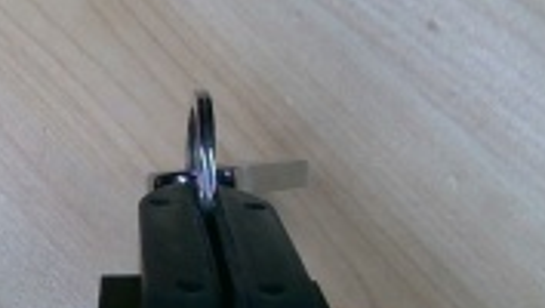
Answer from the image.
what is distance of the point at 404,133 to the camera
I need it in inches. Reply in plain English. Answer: It's 6.9 inches away.
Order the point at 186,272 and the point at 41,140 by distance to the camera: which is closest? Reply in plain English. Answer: It's the point at 186,272.
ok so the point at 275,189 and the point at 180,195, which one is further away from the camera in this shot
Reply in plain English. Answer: The point at 275,189 is deeper.
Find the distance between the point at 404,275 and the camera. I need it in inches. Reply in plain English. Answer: The point at 404,275 sits about 6.7 inches away.
